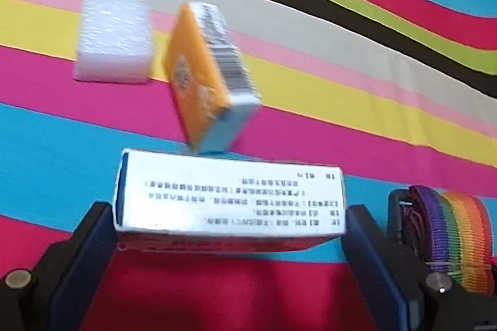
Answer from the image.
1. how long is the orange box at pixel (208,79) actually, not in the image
It's 84 mm long.
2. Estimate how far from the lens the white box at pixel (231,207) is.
Depth: 103 mm.
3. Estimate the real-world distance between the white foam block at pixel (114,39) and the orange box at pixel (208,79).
Roughly 63 mm in a straight line.
